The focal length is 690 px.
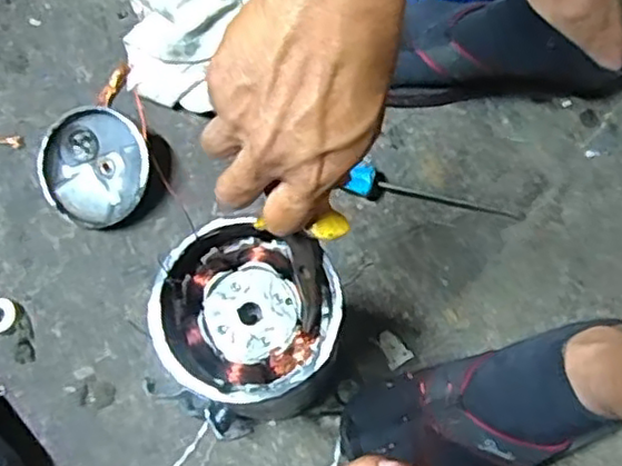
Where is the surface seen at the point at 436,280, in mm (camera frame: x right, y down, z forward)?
(115, 44, 629)

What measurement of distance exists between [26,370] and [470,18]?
508mm

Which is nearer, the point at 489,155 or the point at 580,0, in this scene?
the point at 580,0

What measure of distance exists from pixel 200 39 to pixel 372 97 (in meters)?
0.363

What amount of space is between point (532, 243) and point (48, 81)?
0.505 metres

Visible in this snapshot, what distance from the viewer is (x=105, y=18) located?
0.715m

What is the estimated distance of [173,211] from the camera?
2.151ft

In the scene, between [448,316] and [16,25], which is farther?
[16,25]

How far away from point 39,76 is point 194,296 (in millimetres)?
383

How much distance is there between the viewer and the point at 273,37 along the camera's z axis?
0.312 meters

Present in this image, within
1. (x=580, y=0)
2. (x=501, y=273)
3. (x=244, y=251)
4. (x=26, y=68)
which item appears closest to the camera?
(x=244, y=251)

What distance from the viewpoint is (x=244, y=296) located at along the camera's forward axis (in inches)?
17.63

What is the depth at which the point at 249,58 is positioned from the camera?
321 mm

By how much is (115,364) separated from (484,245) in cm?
35.3

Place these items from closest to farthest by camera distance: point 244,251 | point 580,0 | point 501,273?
1. point 244,251
2. point 580,0
3. point 501,273

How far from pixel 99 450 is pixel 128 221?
0.205 m

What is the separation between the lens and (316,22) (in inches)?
11.83

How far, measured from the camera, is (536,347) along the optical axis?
1.741 feet

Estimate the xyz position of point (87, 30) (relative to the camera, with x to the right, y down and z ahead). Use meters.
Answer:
(-0.230, -0.208, 0.709)

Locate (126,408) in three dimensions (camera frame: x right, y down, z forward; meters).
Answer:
(-0.161, 0.153, 0.605)

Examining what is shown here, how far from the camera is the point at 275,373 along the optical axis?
43.1 centimetres

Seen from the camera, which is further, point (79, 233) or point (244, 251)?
point (79, 233)

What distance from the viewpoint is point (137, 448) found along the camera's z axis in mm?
594
